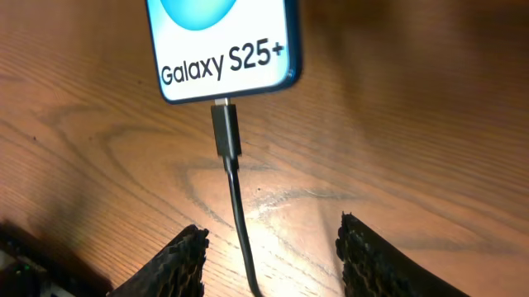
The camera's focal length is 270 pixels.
Prompt: I'm trying to aim at the phone seen at (223,49) — tell me the sideways and up/down shift. Roughly is fine.
Response: Left by 1cm / up by 6cm

Prompt: Does the TCP fall short of the phone seen at (223,49) after 9cm along its heading?
Response: Nope

Prompt: relative position of the charger seen at (225,131) wrt fingertips in gripper coords
Roughly is fine.
Response: Left by 2cm / up by 3cm / forward by 3cm

